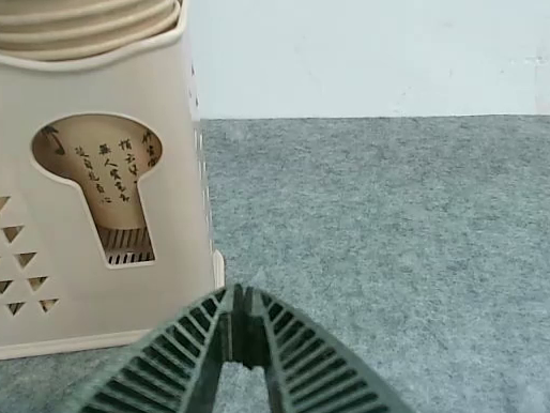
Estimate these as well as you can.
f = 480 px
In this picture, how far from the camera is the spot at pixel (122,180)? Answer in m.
0.199 m

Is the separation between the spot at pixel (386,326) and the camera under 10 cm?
no

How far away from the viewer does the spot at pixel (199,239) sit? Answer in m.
0.227 m

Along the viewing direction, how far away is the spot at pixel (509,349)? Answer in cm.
24.7 cm

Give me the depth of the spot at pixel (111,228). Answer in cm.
21.5 cm

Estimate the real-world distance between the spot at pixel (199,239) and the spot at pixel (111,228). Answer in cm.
3.9 cm

